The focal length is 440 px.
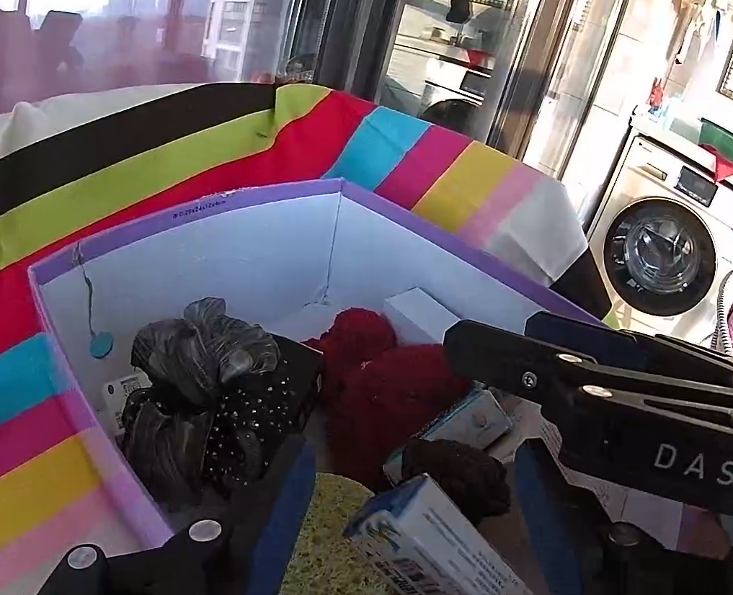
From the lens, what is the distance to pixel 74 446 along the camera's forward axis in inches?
8.90

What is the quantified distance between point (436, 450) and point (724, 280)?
98.1cm

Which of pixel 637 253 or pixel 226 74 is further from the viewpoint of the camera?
pixel 637 253

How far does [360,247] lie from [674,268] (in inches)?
63.77

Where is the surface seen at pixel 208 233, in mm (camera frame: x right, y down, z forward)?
(-104, -43, 277)

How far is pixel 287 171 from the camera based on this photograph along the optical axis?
42.2 centimetres

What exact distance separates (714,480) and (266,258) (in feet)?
1.002

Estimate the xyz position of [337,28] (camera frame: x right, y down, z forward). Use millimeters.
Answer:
(-49, -375, 538)

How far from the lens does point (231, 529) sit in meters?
0.076

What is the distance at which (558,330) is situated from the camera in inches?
7.13

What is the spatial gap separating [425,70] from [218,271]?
6.672 ft

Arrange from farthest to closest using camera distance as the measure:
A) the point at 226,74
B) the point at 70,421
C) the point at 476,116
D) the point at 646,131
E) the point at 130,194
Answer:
1. the point at 646,131
2. the point at 476,116
3. the point at 226,74
4. the point at 130,194
5. the point at 70,421

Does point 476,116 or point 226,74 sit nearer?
point 226,74

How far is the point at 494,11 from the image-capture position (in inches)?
79.25

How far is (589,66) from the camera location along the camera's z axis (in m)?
1.233

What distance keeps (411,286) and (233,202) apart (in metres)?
0.141

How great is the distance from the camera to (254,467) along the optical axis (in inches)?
7.00

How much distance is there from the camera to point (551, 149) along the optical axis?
143.7 cm

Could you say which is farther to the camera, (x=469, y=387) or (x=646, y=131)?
(x=646, y=131)

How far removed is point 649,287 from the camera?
148.5 cm

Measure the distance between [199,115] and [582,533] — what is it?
0.424 m

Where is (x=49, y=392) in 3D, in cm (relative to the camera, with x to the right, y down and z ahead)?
(-22.7, 6.1, 25.2)

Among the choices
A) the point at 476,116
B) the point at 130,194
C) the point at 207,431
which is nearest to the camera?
the point at 207,431
